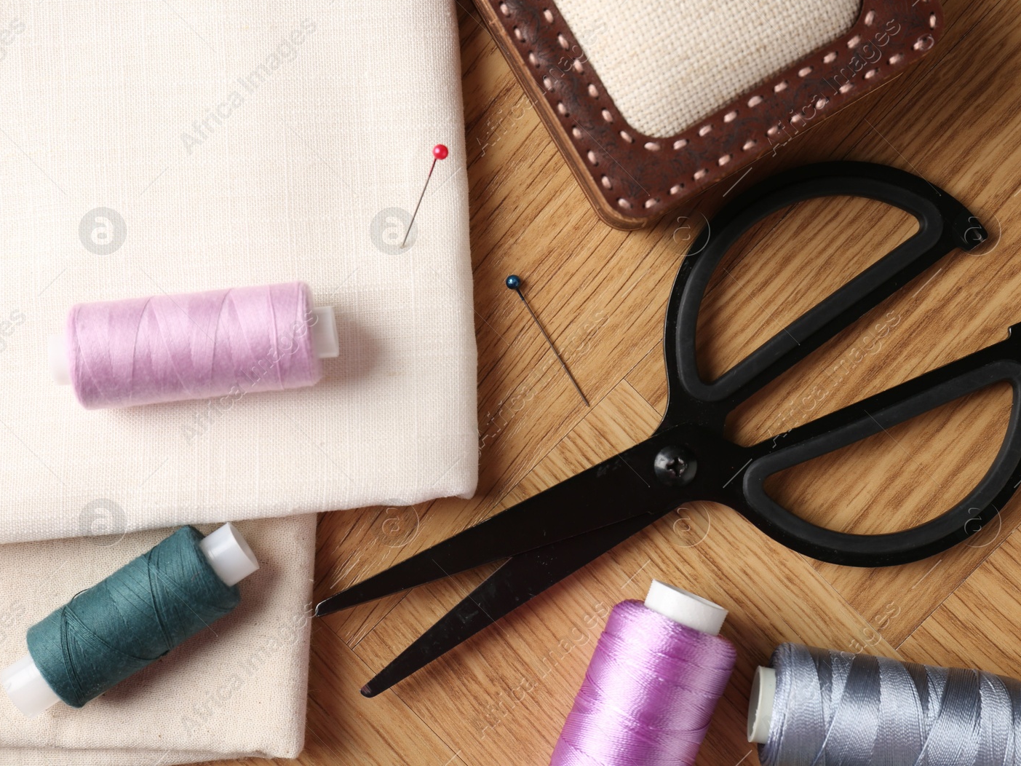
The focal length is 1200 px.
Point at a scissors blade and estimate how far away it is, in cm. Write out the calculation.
Location: (527, 524)
Endpoints: (314, 611), (653, 475)
Size in pixels = √((653 - 314)² + (611 - 475)²) = 365 px
Actual size ≈ 8.1 cm
Depth = focal length · actual size / size in pixels = 1200 · 8.1 / 365 = 26.6 cm
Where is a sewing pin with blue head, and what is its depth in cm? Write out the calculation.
Location: (516, 287)
Endpoints: (510, 274), (590, 408)
Size in pixels = √((590 - 510)² + (408 - 274)²) = 156 px
Actual size ≈ 3.6 cm
Depth = focal length · actual size / size in pixels = 1200 · 3.6 / 156 = 27.7 cm
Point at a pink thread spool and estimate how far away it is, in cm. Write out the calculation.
Location: (193, 346)
Endpoints: (51, 360), (335, 332)
Size in pixels = √((335 - 51)² + (360 - 332)²) = 285 px
Actual size ≈ 6.1 cm
Depth = focal length · actual size / size in pixels = 1200 · 6.1 / 285 = 25.7 cm
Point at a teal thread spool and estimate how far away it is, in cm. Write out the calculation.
Location: (129, 620)
Endpoints: (10, 696), (246, 542)
Size in pixels = √((246 - 10)² + (696 - 542)²) = 282 px
Actual size ≈ 6.2 cm
Depth = focal length · actual size / size in pixels = 1200 · 6.2 / 282 = 26.4 cm
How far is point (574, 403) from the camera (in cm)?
28.4
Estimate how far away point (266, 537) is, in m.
0.28
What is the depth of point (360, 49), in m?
0.28
